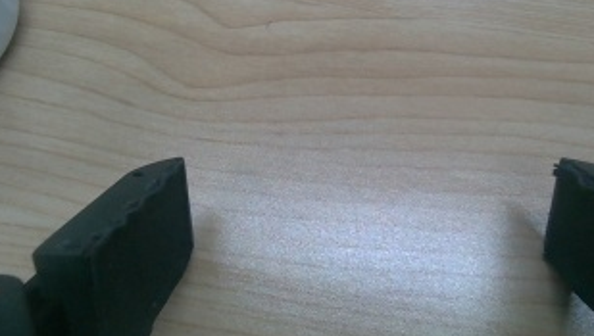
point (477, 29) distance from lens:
129 mm
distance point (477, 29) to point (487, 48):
8 mm
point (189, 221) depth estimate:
92 mm
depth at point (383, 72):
124 mm
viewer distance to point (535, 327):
90 mm
